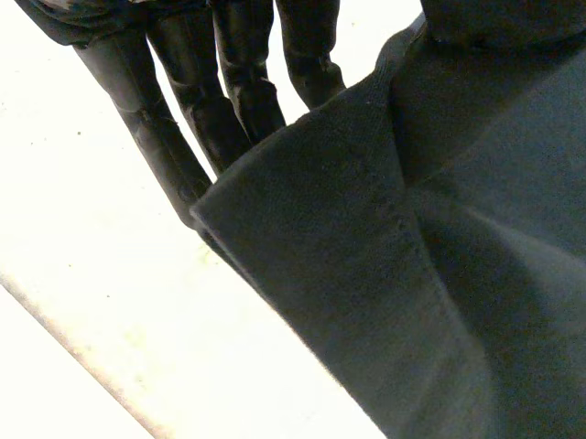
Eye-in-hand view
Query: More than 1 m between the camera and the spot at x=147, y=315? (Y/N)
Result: N
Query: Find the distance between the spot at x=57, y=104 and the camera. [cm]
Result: 68.1 cm
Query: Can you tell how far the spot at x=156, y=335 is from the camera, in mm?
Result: 713 mm
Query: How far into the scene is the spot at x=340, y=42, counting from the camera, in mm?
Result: 769 mm
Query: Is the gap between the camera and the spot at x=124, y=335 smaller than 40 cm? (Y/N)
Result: N
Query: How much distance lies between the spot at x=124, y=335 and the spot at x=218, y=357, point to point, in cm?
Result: 18.9 cm
